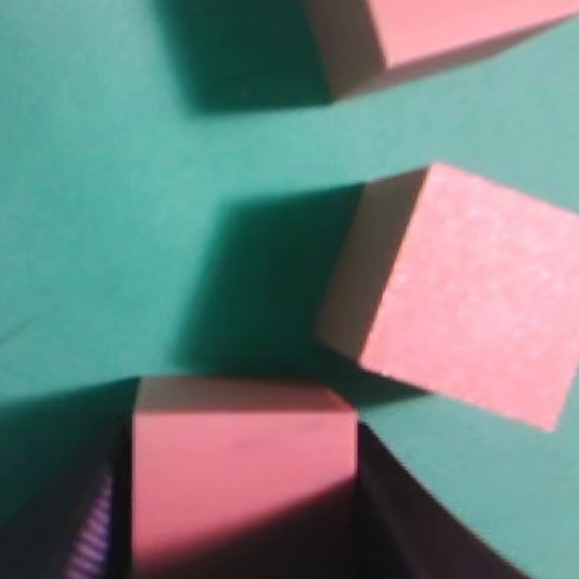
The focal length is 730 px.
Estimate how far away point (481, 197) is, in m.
0.10
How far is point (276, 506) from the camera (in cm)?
10.0
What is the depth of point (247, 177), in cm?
13.0
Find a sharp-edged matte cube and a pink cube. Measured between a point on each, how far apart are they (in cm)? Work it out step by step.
Sharp-edged matte cube: pixel (469, 283), depth ~ 10.5 cm
Pink cube: pixel (405, 0), depth ~ 10.2 cm
Difference across the image ~ 4.1 cm
Depth difference = 10.5 - 10.2 = 0.3 cm
Straight-line distance = sqrt(difference across the image**2 + depth difference**2) = sqrt(4.1**2 + 0.3**2) = 4.1 cm
